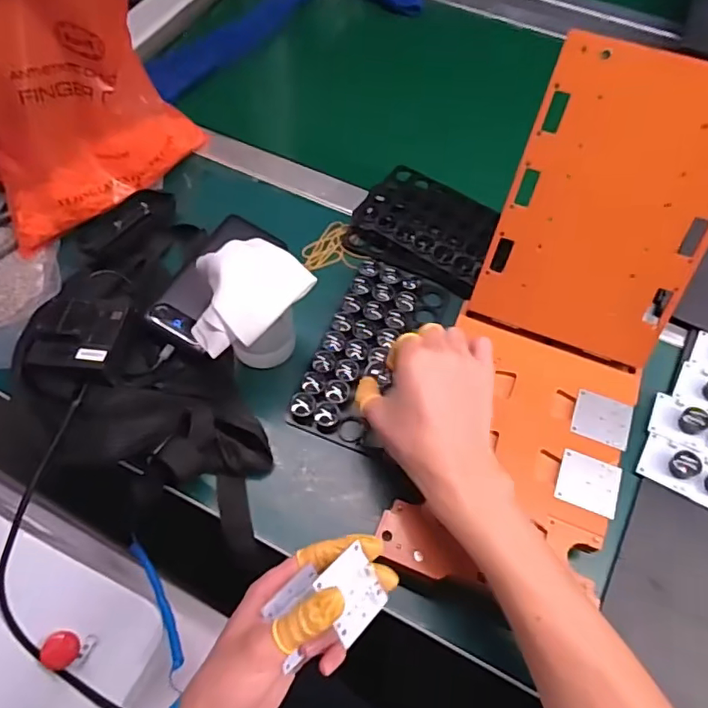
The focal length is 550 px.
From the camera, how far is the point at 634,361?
0.486 m

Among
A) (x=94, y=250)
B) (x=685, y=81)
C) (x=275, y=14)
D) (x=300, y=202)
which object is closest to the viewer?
(x=685, y=81)

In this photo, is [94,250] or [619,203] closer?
[619,203]

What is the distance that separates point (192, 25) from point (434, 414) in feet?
2.459

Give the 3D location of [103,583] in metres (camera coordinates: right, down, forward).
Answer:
(-0.228, 0.209, 0.502)

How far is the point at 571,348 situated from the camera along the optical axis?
0.500 metres

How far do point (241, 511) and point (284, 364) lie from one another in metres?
0.143

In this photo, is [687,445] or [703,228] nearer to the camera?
[703,228]

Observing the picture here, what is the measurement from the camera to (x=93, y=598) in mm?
495

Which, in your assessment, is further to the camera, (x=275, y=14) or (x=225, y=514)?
(x=275, y=14)

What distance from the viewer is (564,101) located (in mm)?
429

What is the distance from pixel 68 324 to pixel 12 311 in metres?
0.109

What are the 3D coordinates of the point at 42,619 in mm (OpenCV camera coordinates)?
(-264, 225, 467)

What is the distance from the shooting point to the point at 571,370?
49.3cm

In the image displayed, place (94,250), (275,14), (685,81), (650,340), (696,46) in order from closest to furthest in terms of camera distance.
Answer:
(685,81) → (650,340) → (94,250) → (696,46) → (275,14)

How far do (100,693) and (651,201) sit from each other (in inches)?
24.91

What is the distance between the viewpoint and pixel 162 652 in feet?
1.734

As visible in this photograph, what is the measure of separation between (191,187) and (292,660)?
19.66 inches

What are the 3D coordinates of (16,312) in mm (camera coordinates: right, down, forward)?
(-331, -41, 540)

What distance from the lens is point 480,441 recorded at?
1.238 feet

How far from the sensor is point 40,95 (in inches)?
19.79

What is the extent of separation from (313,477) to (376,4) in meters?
0.712

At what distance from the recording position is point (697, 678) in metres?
0.407
